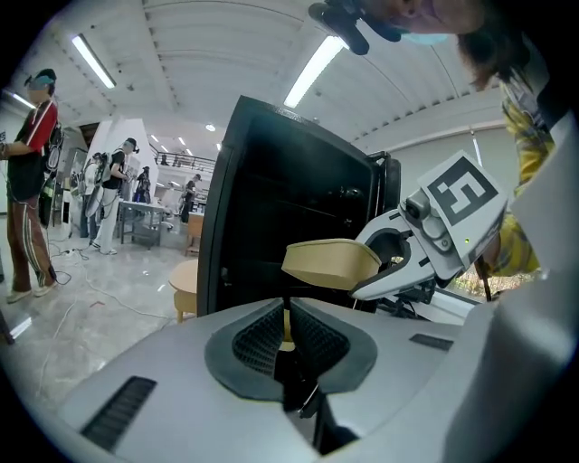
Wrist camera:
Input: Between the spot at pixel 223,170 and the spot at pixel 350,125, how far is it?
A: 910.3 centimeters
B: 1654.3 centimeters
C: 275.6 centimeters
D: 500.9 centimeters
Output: C
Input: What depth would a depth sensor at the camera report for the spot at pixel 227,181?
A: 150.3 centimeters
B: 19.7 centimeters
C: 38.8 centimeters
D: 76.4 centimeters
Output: B
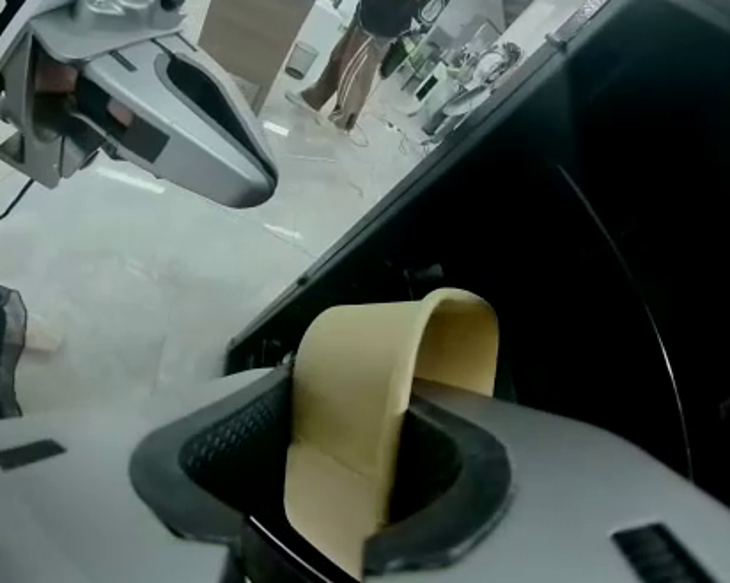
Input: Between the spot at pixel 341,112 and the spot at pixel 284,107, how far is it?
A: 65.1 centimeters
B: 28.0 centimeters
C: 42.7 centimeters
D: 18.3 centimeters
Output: C
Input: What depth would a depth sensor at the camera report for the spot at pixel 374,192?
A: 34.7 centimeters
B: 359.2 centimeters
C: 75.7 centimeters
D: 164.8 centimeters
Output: D
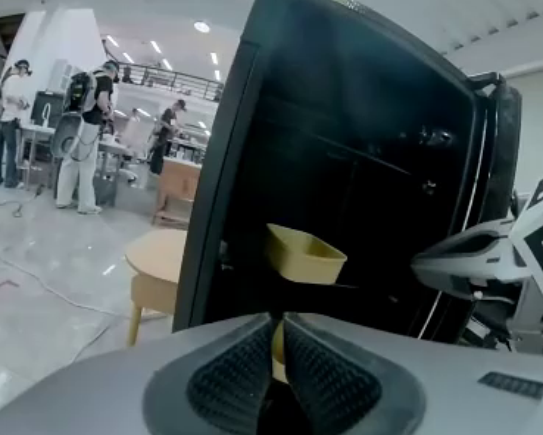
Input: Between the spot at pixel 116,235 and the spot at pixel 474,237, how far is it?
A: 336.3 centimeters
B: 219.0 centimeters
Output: B
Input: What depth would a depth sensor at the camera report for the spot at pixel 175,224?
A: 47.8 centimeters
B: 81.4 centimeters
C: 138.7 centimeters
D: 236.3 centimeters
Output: D
